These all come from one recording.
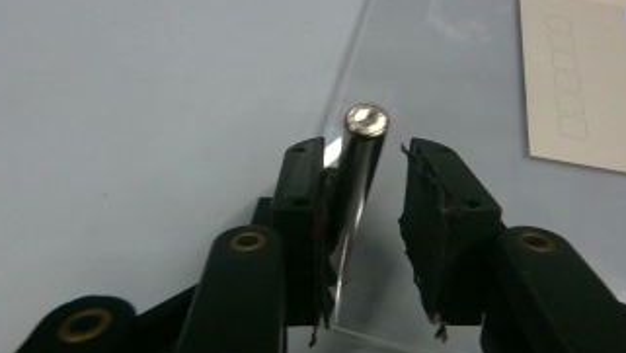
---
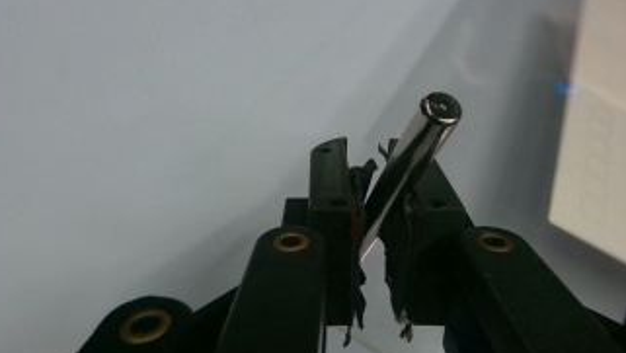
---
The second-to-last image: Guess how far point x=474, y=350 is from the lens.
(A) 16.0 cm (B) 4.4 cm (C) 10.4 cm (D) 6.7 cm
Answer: C
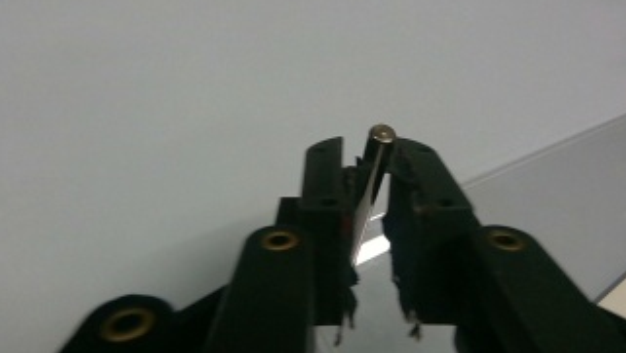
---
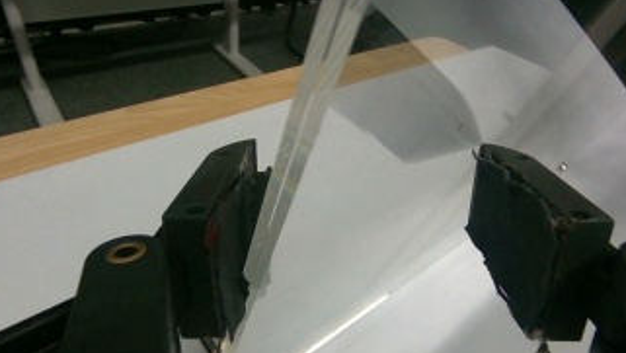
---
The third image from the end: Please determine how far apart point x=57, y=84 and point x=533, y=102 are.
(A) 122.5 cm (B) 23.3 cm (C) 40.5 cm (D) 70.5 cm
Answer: B
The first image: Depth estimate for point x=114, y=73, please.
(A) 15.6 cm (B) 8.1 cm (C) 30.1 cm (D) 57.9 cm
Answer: A
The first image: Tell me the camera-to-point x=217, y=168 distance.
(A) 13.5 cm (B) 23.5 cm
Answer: A
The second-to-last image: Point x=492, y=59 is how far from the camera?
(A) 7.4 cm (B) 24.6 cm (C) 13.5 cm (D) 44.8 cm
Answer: B
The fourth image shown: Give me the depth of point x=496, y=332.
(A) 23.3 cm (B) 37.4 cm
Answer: A
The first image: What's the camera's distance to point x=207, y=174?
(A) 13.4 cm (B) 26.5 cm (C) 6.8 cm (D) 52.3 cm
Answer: A
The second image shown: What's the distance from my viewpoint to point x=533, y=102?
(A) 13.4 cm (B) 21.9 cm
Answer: B
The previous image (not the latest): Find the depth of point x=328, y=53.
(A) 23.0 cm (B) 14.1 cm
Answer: A
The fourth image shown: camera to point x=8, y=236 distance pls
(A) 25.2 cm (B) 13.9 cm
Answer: A
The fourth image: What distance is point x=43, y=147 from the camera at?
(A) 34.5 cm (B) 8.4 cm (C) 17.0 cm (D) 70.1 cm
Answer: A
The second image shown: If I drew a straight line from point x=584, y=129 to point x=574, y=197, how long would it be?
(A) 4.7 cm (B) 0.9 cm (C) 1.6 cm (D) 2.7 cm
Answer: A
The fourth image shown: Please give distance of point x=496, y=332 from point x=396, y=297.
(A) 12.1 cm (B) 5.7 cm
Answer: B
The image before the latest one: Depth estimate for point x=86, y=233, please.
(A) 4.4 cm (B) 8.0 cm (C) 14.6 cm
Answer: C
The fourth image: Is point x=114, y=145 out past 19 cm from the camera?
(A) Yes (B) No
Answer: A
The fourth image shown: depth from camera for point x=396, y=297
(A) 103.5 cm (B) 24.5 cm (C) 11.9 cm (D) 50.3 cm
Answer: B
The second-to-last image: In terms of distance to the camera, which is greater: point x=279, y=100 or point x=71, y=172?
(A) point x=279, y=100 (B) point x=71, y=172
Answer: A
